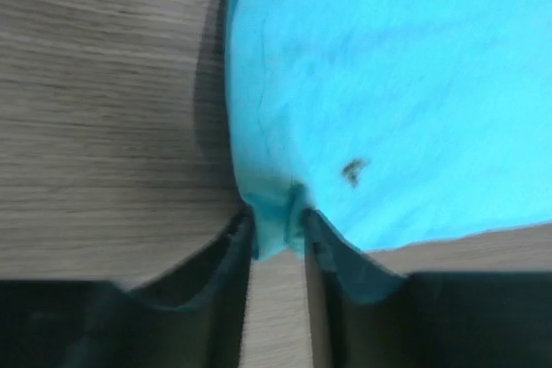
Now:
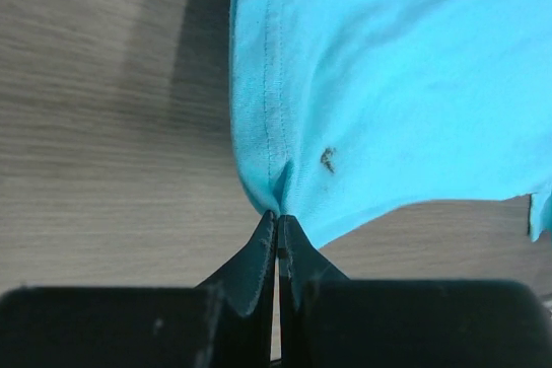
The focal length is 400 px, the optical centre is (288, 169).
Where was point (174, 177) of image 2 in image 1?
hidden
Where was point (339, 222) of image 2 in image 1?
hidden
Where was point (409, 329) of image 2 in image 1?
on the gripper
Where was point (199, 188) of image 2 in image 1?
hidden
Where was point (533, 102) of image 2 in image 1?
out of view
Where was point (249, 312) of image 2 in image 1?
on the gripper
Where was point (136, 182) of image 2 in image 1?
hidden
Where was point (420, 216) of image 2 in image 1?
hidden
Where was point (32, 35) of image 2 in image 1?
out of view
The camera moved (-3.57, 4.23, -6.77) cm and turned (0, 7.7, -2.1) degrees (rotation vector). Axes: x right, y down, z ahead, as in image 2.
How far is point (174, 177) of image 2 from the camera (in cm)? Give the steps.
Match in image 1: hidden, so can't triangulate
Depth by eye ≈ 19.3 cm
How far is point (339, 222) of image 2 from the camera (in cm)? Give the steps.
Match in image 1: hidden, so can't triangulate
Depth by eye ≈ 26.5 cm
